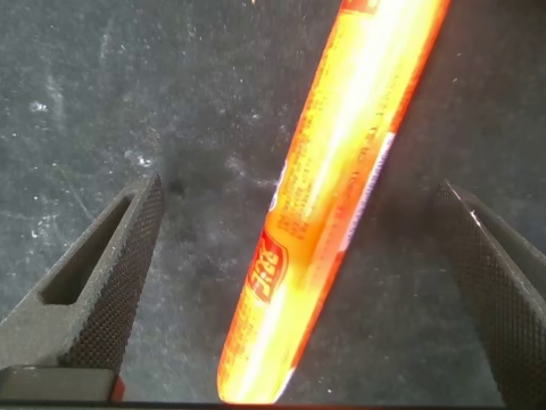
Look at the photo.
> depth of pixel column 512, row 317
8.6 centimetres.
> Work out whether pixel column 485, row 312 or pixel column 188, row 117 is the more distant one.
Pixel column 188, row 117.
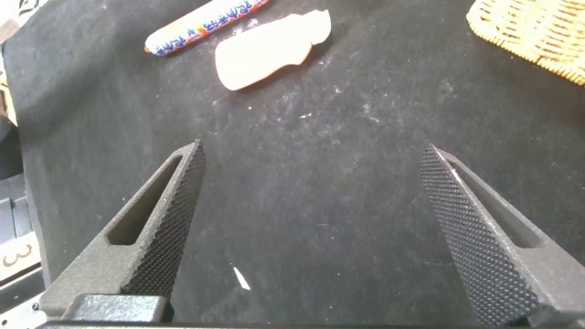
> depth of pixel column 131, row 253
8.1 centimetres.
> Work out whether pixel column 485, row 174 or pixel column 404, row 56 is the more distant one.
Pixel column 404, row 56.
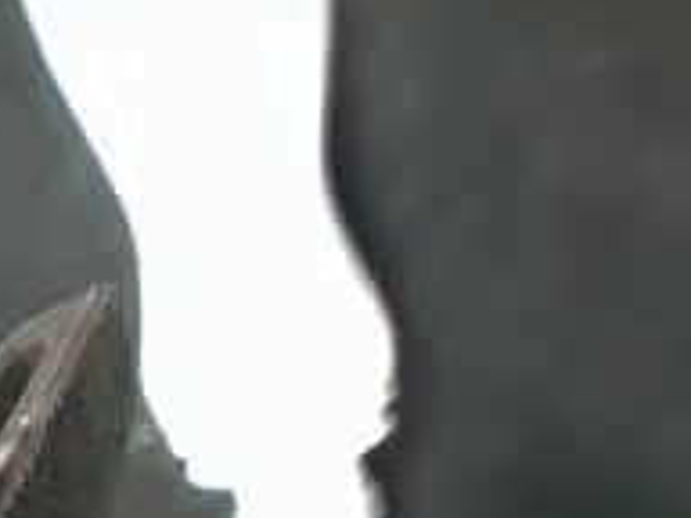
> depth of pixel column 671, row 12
22.8 centimetres.
